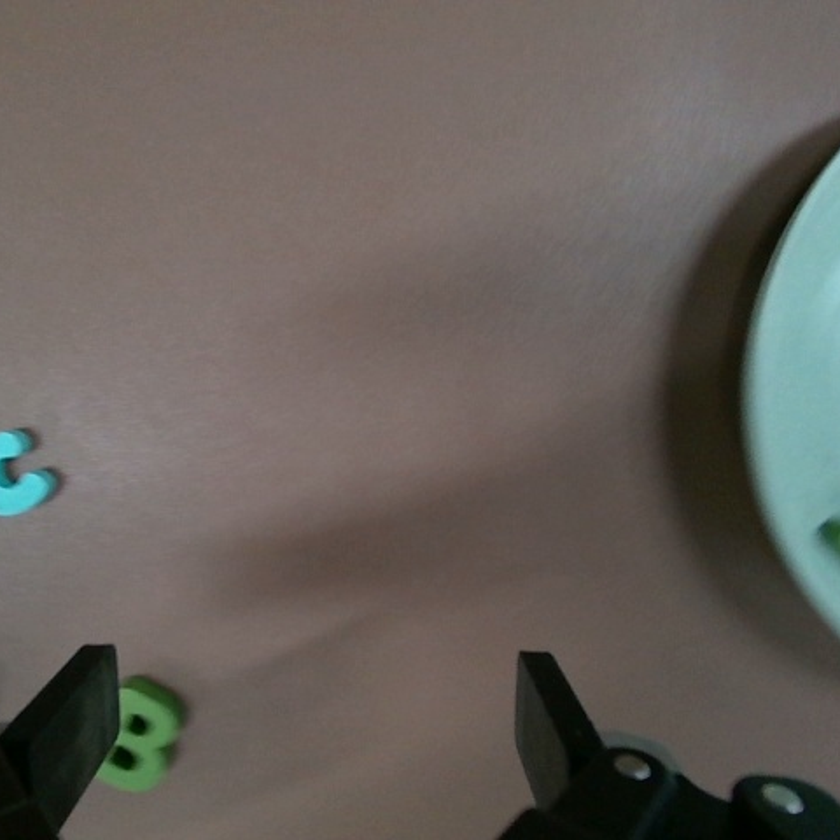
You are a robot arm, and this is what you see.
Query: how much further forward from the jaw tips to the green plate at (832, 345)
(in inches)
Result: around 2.0 in
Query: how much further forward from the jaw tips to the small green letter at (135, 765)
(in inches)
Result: around 1.8 in
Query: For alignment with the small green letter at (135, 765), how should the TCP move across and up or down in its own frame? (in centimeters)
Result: 6.1 cm left, 4.9 cm down
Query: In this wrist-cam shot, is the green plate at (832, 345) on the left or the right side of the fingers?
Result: right
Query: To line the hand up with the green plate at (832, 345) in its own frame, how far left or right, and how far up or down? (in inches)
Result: 6.1 in right, 3.3 in up
